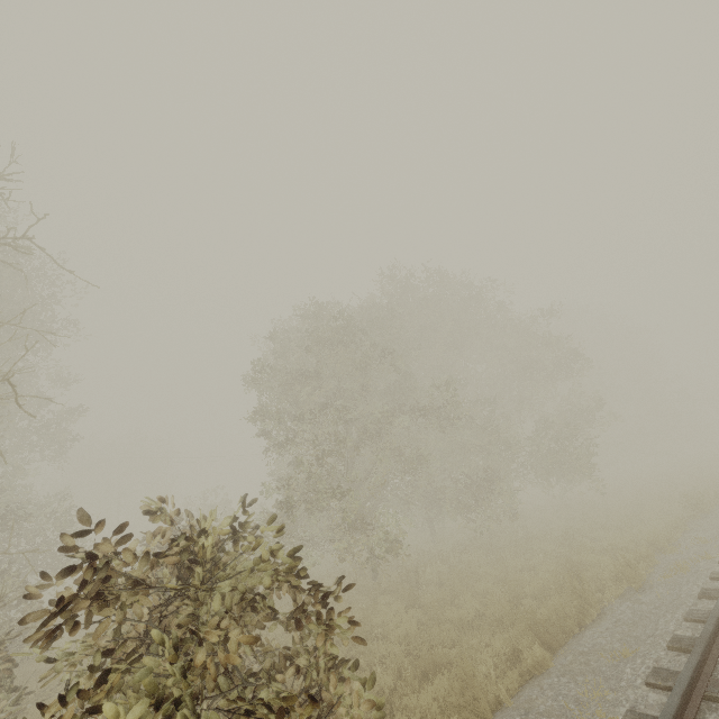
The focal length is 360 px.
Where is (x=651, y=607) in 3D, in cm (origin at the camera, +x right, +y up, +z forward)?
(525, -446, 647)

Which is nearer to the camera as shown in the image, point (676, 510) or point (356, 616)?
point (356, 616)

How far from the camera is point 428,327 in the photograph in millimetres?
20781

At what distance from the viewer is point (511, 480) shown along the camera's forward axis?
61.6 ft

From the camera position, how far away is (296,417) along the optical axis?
1220cm

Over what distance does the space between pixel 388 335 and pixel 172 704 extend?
43.2 feet

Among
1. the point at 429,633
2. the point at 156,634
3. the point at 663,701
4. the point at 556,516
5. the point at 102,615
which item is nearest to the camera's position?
the point at 156,634

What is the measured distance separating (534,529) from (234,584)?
1640cm

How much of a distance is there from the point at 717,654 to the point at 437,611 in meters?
5.29

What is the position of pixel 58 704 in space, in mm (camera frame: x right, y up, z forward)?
(-2346, -2697, 2807)

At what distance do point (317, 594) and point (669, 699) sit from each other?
370 centimetres

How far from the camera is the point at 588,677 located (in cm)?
488

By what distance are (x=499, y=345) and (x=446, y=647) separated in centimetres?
1746

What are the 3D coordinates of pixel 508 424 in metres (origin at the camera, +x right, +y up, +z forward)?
(6.97, -3.03, 16.84)

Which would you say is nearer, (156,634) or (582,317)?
(156,634)

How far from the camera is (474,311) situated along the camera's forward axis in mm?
19766

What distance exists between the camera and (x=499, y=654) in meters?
6.31

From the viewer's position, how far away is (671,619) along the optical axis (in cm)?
561

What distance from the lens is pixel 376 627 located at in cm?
873

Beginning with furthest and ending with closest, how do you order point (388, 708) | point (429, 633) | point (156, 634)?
point (429, 633) → point (388, 708) → point (156, 634)

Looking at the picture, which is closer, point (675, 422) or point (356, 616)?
point (356, 616)

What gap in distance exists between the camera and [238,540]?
4695 mm
